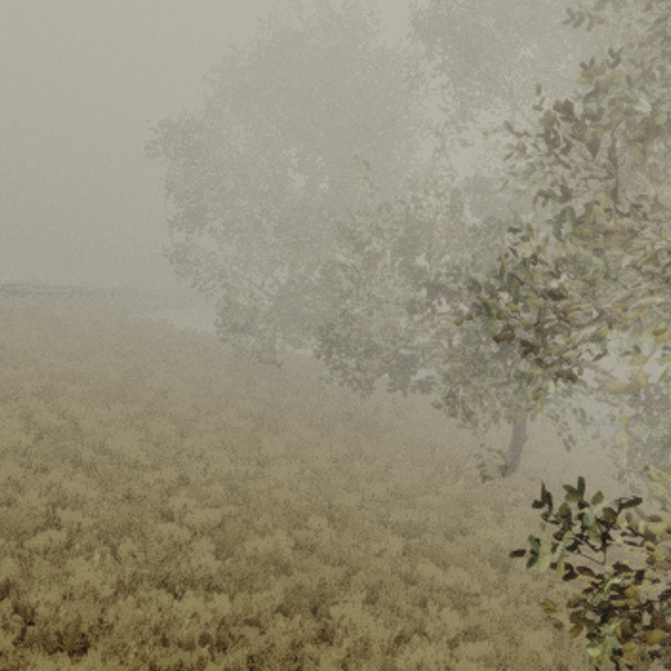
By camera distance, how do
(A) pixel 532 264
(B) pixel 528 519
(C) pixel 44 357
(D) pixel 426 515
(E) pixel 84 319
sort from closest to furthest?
(A) pixel 532 264 → (D) pixel 426 515 → (B) pixel 528 519 → (C) pixel 44 357 → (E) pixel 84 319

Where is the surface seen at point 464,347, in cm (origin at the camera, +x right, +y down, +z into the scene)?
(308, 30, 1407)

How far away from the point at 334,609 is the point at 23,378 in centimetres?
1222

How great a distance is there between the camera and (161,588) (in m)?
8.49

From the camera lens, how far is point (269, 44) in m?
26.0

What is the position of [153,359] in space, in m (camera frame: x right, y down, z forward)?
(-6.75, 0.93, 23.98)

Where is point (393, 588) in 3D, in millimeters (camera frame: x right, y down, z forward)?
(926, 3846, 9154)

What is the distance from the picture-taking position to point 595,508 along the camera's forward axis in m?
4.02

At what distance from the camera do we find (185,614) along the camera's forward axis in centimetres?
751

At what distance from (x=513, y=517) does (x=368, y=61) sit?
20.5 metres

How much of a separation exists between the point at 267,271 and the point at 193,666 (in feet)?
85.2

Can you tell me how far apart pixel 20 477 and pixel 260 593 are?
4.56m

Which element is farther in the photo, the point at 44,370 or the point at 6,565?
the point at 44,370

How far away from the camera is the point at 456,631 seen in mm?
8111

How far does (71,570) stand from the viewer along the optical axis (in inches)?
324

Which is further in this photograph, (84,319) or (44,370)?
(84,319)

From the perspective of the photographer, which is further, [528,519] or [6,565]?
[528,519]

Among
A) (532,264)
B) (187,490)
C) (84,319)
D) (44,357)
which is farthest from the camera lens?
(84,319)

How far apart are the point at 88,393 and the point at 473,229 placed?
11.2 metres

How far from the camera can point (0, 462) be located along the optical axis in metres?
11.1

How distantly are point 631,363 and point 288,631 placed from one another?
5.24 m

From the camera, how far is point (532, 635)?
8.37 meters

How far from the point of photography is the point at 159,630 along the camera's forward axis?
7443 millimetres
